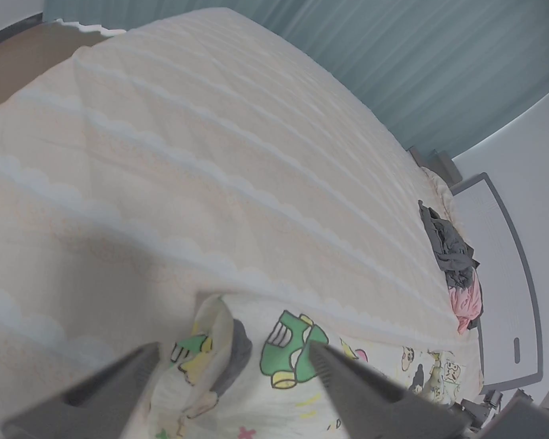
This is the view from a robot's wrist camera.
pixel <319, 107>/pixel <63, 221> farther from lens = pixel <319, 107>
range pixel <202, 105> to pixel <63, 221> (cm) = 18.3
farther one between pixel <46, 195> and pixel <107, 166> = pixel <107, 166>
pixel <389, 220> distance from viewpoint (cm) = 38.1
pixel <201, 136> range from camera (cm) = 18.1
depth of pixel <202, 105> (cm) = 20.5
